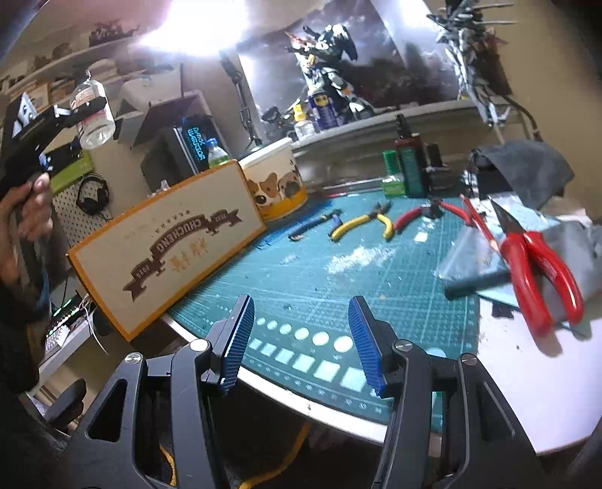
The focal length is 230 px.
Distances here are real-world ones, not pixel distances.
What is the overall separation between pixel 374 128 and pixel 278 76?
0.33m

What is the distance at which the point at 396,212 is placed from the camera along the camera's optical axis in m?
0.32

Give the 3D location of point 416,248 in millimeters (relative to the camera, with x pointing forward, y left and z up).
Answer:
(222, -123, -6)

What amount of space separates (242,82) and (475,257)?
747 mm

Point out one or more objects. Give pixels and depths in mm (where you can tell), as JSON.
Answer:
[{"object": "bottle", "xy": [96, 130]}, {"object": "dog-print tub", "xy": [274, 184], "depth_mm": 461}, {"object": "bench", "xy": [526, 406]}, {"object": "clear plastic bag", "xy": [470, 256]}, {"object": "teal cutting mat", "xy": [338, 271], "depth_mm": 243}, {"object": "cardboard box", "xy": [169, 248], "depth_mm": 308}]

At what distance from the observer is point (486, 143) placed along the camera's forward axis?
0.34 metres

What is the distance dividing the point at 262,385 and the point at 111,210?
1.21 meters

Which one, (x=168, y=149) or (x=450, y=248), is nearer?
(x=450, y=248)

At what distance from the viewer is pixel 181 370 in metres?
0.06

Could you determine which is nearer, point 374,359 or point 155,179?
point 374,359

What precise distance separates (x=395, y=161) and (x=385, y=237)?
0.539 feet

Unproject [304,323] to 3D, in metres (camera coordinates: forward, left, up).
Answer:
(0.190, -0.005, -0.069)

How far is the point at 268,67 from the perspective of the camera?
53.2 centimetres

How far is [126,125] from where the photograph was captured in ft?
2.14

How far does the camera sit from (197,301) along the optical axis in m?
0.29

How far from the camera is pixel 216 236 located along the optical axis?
0.38 meters

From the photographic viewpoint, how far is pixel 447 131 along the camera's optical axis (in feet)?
1.25

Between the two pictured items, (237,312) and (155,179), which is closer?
(237,312)
